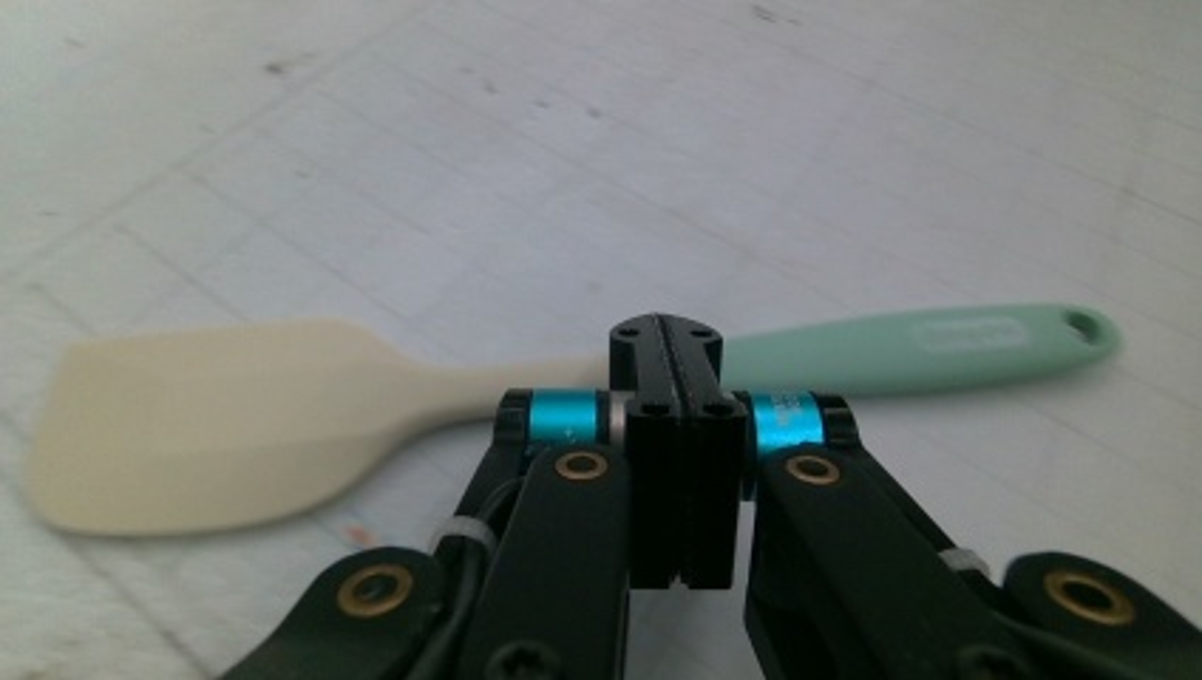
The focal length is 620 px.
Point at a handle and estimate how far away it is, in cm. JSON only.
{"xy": [956, 347], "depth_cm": 12.5}
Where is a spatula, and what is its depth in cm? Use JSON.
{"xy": [211, 429], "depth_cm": 11.6}
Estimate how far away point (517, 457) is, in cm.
7.8
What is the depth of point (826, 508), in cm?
6.3
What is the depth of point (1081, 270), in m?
0.146
